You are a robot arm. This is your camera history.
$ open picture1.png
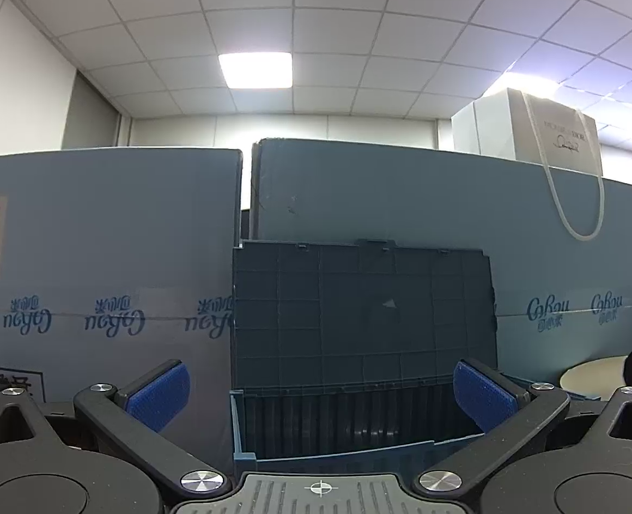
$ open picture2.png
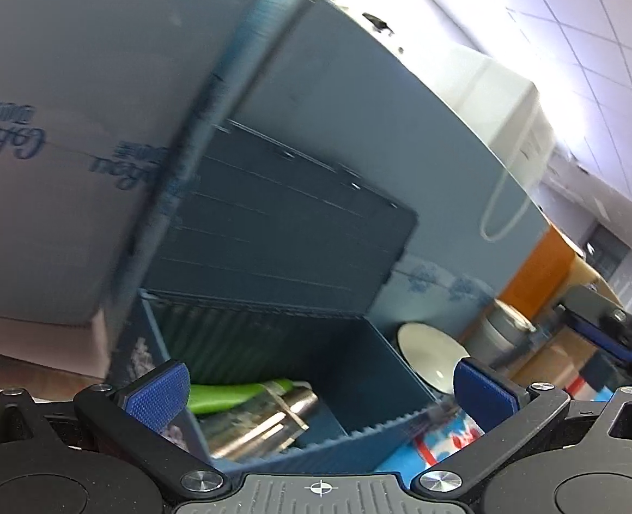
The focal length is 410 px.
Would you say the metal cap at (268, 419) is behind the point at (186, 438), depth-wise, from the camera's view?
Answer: yep
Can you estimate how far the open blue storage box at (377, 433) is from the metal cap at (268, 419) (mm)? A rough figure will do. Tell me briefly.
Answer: Approximately 67 mm.
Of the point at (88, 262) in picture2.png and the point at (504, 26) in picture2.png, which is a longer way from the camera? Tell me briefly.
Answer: The point at (504, 26) in picture2.png is more distant.
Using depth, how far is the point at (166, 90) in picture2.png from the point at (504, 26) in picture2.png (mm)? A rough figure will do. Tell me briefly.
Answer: approx 4092 mm
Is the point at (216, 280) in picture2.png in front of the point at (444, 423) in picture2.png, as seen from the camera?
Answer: yep
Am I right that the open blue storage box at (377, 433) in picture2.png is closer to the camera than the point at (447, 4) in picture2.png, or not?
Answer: yep
